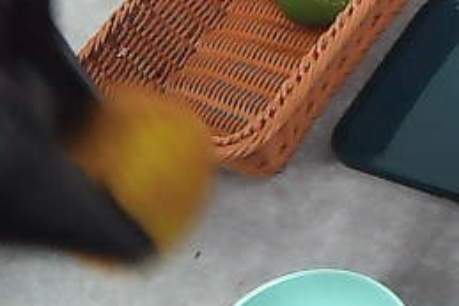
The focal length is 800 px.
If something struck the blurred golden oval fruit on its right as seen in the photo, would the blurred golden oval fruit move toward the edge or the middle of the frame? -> The edge
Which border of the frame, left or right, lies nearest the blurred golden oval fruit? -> Left
